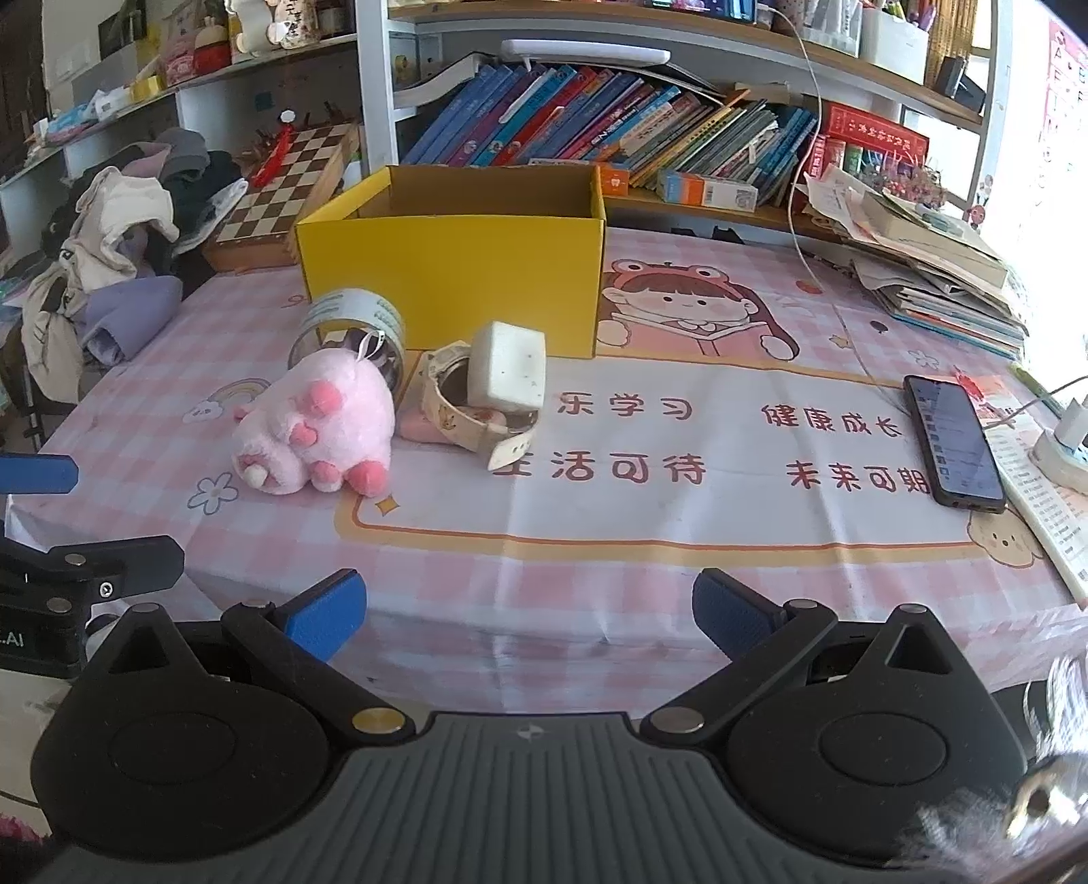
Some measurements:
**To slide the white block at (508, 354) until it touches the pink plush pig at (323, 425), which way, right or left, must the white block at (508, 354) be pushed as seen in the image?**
Left

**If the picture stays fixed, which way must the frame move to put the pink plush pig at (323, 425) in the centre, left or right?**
Left

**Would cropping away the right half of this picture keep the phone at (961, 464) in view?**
No

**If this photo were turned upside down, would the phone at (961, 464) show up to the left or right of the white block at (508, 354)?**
Left

